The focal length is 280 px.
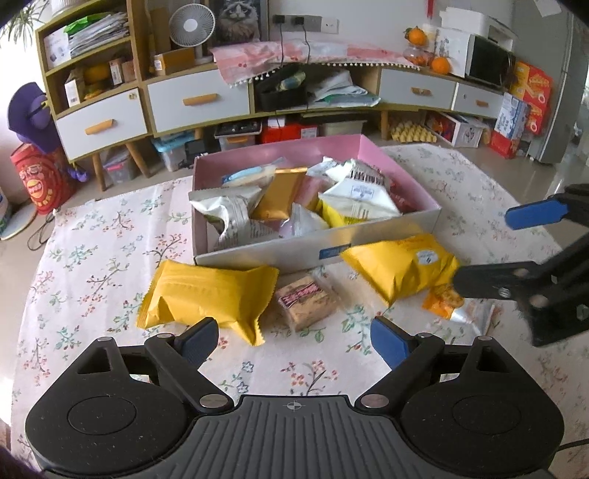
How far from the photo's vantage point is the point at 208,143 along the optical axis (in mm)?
992

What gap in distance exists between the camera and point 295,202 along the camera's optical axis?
284 millimetres

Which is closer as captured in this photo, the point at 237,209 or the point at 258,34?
the point at 237,209

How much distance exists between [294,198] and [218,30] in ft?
3.485

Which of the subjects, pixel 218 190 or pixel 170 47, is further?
pixel 170 47

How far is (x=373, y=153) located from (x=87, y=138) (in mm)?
991

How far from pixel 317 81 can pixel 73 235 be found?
103.3cm

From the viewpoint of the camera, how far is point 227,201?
0.822ft

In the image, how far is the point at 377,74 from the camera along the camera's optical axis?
92.8 centimetres

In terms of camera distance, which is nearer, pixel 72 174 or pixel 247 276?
pixel 247 276

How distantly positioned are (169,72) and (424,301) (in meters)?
0.978

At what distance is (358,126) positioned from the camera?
1135 millimetres

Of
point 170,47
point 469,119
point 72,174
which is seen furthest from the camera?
point 469,119

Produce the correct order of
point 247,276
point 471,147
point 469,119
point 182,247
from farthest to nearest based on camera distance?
1. point 471,147
2. point 469,119
3. point 182,247
4. point 247,276

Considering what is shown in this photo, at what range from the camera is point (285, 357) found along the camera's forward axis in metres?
0.204

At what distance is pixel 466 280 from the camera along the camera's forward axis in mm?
121

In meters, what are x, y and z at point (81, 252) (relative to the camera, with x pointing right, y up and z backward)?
(-0.281, 0.002, -0.281)

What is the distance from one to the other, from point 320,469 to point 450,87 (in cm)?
151.1

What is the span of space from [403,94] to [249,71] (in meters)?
0.686

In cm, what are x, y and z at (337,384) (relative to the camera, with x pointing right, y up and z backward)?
(3.1, -9.8, -18.9)

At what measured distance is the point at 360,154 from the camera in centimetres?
39.9

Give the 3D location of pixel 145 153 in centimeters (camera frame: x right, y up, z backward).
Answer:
(-61.4, 41.0, -95.2)

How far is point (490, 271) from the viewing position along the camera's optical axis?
0.350 ft
